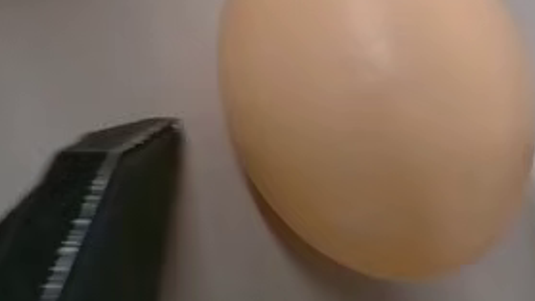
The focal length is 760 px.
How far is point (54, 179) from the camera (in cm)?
7.2
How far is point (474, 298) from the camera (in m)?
0.12
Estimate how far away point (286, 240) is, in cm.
11.0
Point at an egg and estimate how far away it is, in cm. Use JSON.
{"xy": [378, 73], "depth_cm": 9.0}
